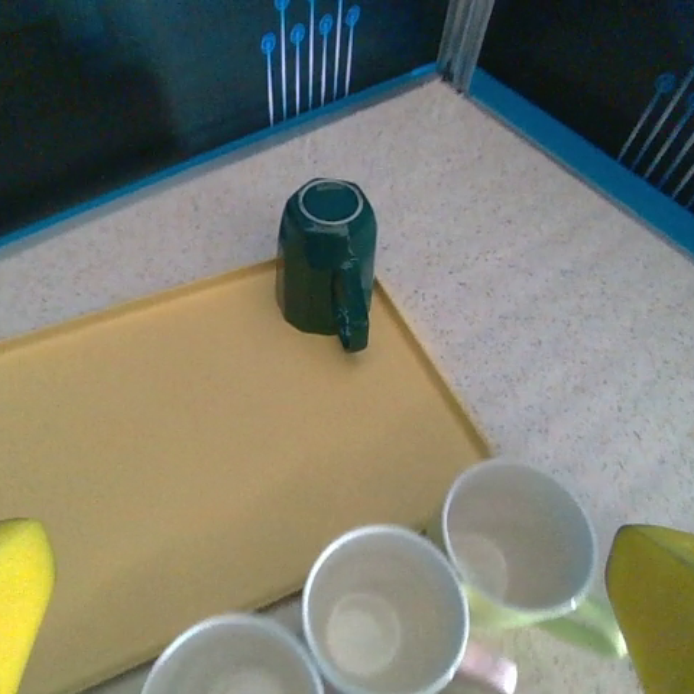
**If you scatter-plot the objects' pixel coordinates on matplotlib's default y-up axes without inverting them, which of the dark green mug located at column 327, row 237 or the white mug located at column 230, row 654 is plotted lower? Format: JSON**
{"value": "the dark green mug"}

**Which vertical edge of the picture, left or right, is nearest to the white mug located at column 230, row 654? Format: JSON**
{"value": "left"}

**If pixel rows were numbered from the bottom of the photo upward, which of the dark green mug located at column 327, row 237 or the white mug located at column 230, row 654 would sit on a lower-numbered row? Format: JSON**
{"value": "the white mug"}

